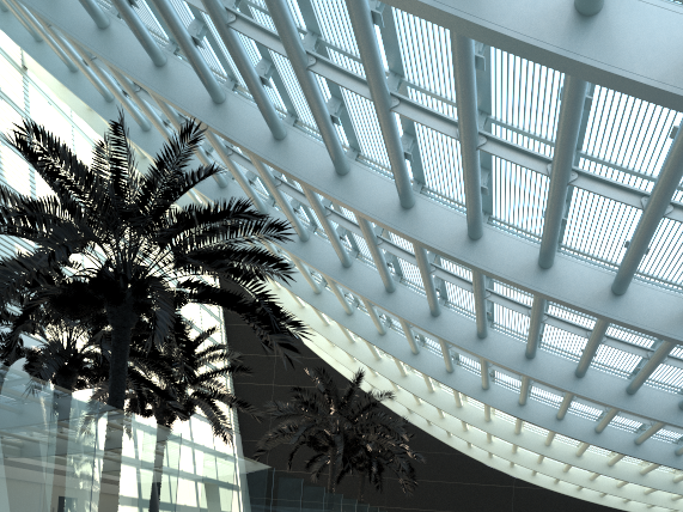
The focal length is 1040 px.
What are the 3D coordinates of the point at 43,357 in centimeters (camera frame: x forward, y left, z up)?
(1891, 534, -178)

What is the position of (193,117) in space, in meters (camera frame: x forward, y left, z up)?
(14.67, 1.95, 1.74)

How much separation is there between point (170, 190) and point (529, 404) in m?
13.4

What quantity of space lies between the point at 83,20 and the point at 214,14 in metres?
4.50

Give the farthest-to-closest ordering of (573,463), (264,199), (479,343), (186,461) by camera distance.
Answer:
(573,463) → (264,199) → (479,343) → (186,461)

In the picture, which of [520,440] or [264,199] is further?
[520,440]

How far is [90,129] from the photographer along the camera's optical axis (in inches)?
1320

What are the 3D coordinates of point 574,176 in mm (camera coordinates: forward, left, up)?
(10528, -2243, 733)

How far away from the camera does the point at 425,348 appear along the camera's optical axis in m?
25.6

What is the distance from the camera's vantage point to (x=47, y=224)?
1393 cm

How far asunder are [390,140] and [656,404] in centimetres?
932

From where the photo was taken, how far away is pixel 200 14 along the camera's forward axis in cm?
1306

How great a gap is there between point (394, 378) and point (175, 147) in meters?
18.0

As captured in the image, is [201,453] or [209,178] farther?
[209,178]

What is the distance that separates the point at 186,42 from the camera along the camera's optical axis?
13.0 metres

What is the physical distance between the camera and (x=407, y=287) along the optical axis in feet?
65.0

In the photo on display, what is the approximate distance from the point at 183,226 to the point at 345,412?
824 inches

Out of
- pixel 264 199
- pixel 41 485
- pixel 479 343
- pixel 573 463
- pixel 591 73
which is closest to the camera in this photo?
pixel 591 73

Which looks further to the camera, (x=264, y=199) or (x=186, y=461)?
(x=264, y=199)

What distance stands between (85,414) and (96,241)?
11.4 feet

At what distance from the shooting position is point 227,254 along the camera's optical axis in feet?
50.0

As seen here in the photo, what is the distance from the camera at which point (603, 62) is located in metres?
7.37

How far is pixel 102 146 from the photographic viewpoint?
51.4 ft
